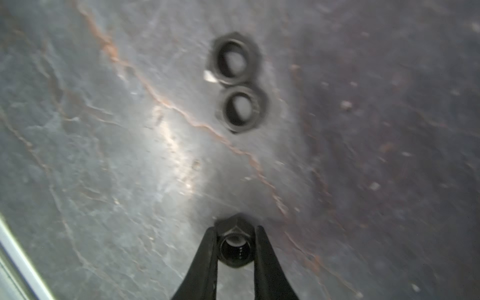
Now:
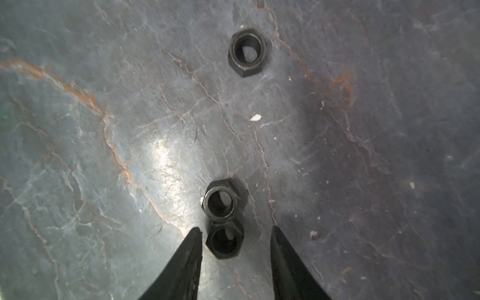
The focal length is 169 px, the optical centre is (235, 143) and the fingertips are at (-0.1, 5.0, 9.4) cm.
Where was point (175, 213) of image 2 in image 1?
[177, 94]
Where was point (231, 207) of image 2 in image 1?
[244, 69]
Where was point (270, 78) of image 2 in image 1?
out of view
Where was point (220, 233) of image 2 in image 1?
[233, 107]
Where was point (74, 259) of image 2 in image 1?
[67, 162]
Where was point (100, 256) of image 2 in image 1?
[95, 156]
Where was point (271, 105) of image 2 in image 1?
out of view
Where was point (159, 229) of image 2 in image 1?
[159, 116]
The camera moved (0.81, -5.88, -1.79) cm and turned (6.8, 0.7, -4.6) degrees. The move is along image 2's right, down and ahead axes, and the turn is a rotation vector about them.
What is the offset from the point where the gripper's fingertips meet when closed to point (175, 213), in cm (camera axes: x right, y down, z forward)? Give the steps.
Same point in image 1: (177, 94)
Lens distortion: small
With the camera's turn undone = (177, 94) rotated by (-6.8, -0.7, 4.6) degrees = (180, 111)
Parallax in y = 111 - 213 = -102 px
Pixels from centre = 111 - 143 = -32 px
Depth = (focal length * move down - pixels from centre * move ahead) / parallax = (169 * (-5.88) - (-32) * (-1.79)) / (-102) = (-993.72 - 57.28) / (-102) = -1051 / (-102) = 10.3 cm
Right of the camera: about -3.7 cm
Down from the camera: about 4.0 cm
From the fingertips = (right, down, depth) - fingertips = (-3.7, 4.0, 10.3) - (-0.1, 5.0, 9.4) = (-3.6, -1.0, 0.9) cm
Would closing now pinch that exact spot? maybe
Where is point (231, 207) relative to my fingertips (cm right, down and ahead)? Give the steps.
Same point in image 1: (244, 69)
Lens distortion: small
With the camera's turn undone = (244, 69) rotated by (-6.8, -0.7, 4.6) degrees = (246, 93)
Parallax in y = 93 - 207 = -114 px
Pixels from centre = 93 - 143 = -50 px
Depth = (focal length * move down - pixels from centre * move ahead) / parallax = (169 * (-5.88) - (-50) * (-1.79)) / (-114) = (-993.72 - 89.5) / (-114) = -1083.22 / (-114) = 9.5 cm
Right of the camera: about -0.3 cm
Down from the camera: about 3.4 cm
From the fingertips = (right, down, depth) - fingertips = (-0.3, 3.4, 9.5) - (-0.1, 5.0, 9.4) = (-0.2, -1.6, 0.1) cm
Would closing now pinch that exact spot? maybe
